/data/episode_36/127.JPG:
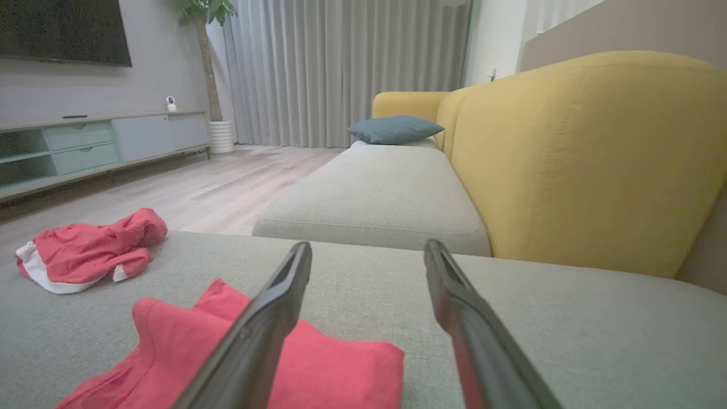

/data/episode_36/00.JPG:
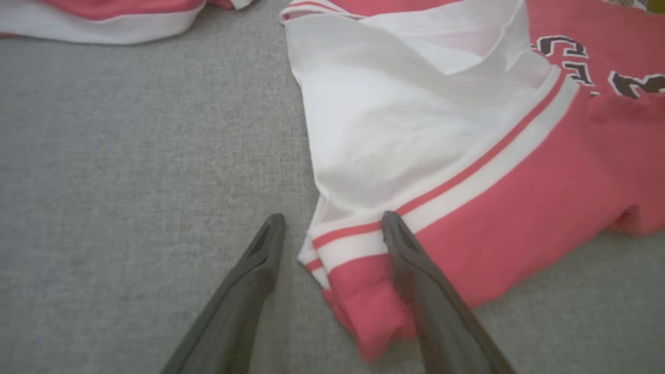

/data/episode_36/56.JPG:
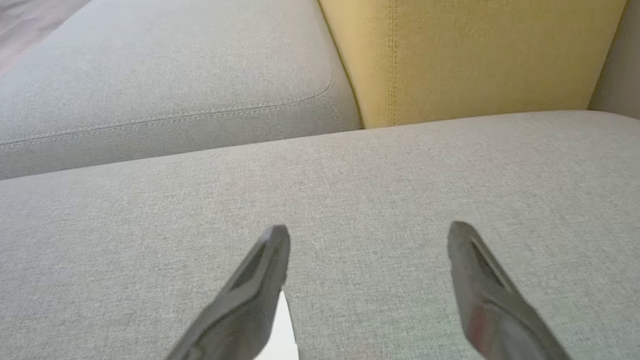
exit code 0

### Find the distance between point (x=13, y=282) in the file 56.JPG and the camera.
10.1 in

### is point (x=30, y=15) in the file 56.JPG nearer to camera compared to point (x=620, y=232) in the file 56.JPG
nope

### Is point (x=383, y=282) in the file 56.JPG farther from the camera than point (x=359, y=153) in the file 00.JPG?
yep

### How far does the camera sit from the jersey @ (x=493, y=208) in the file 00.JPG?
4.0 in

